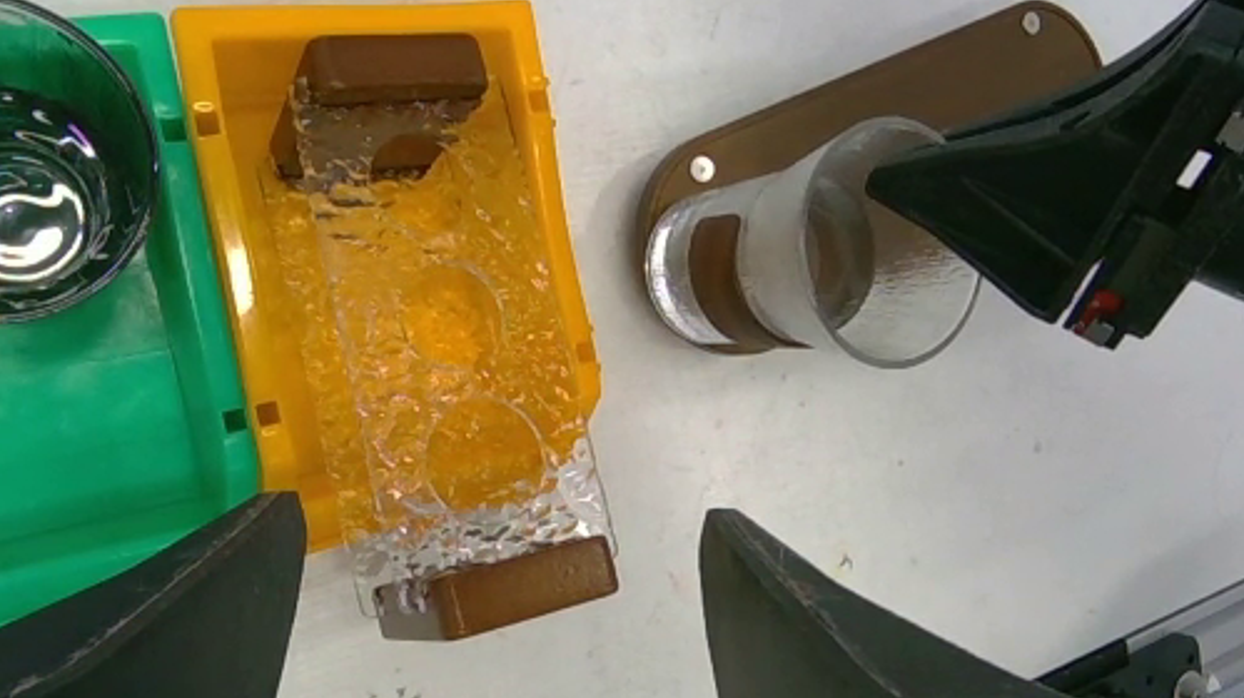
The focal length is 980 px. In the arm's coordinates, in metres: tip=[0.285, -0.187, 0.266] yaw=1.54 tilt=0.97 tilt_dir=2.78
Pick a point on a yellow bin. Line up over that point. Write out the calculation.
Yellow bin: at (240, 56)
Spot straight below the gripper: (288, 469)
Gap right in the picture: about -0.016 m
Gap up in the picture: about 0.127 m
Picture right, in the arm's axes = (cos(yaw), sin(yaw)) = (cos(1.54), sin(1.54)) = (0.031, 1.000)
Picture up, in the arm's axes = (-sin(yaw), cos(yaw)) = (-1.000, 0.031)
Move = gap right * picture right + gap up * picture up = -0.016 * (0.031, 1.000) + 0.127 * (-1.000, 0.031) = (-0.127, -0.012) m
Goal = tip + move = (0.285, -0.187) + (-0.127, -0.012) = (0.158, -0.199) m
Length of the move = sqrt((-0.127)^2 + (-0.012)^2) = 0.128 m
Lined up already (within 0.02 m)? 0.128 >= 0.02, so no
